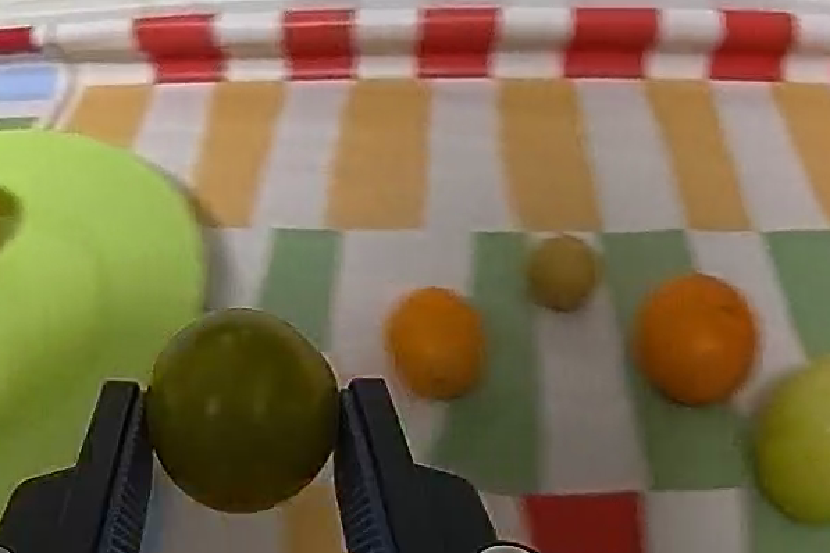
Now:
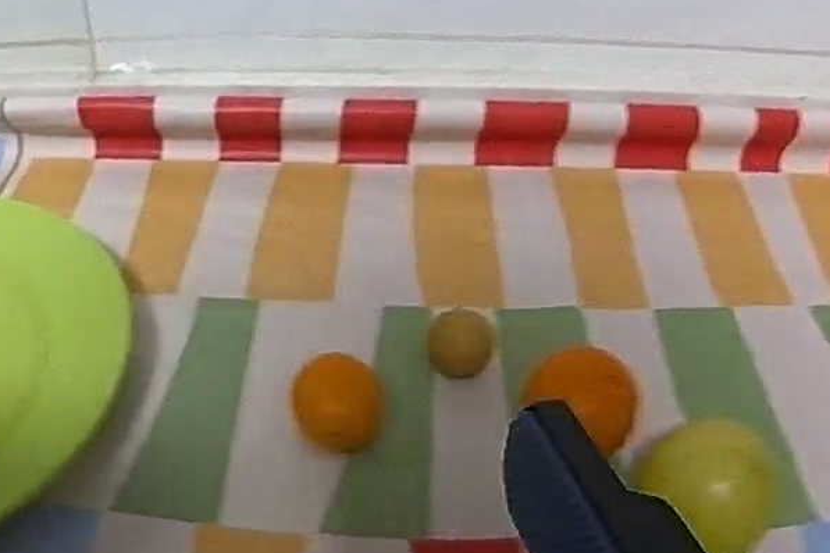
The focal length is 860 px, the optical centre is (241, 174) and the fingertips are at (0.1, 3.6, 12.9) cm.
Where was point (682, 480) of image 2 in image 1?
[812, 422]
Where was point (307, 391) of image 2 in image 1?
[403, 330]
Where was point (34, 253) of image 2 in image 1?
[92, 189]
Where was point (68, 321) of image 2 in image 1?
[132, 262]
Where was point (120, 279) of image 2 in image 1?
[189, 213]
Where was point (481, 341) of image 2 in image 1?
[586, 269]
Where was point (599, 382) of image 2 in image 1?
[714, 314]
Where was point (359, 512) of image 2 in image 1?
[465, 465]
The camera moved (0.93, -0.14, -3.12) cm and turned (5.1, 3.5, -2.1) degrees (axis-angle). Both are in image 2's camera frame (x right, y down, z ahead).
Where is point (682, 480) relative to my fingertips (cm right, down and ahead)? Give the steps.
In image 1: (812, 422)
Lens distortion: too large to triangulate
Estimated depth ≈ 22.2 cm
Right of the camera ≈ 13.2 cm
Down from the camera ≈ 9.2 cm
From the fingertips = (right, down, depth) − fingertips = (13.2, 9.2, 22.2) − (0.1, 3.6, 12.9) = (13.1, 5.6, 9.3) cm
Between the fingers? no
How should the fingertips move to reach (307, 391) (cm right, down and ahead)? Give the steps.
In image 1: (403, 330)
Lens distortion: small
Without the rotation = (403, 330) rotated by (-5.1, -3.5, 2.1) degrees = (345, 414)
Parallax in x = 345 − 307 = 38 px
Pixels from centre = 345 − 241 = 104 px
Depth = (focal length × move right − pixels from centre × move ahead) ÷ parallax = (860 × 0.93 − 104 × (-3.12)) ÷ 38 = (799.8 − (-324.48)) ÷ 38 = 1124.28 ÷ 38 = 29.6 cm
Right of the camera ≈ 2.3 cm
Down from the camera ≈ 7.6 cm
From the fingertips = (right, down, depth) − fingertips = (2.3, 7.6, 29.6) − (0.1, 3.6, 12.9) = (2.2, 4.0, 16.7) cm
Between the fingers? no
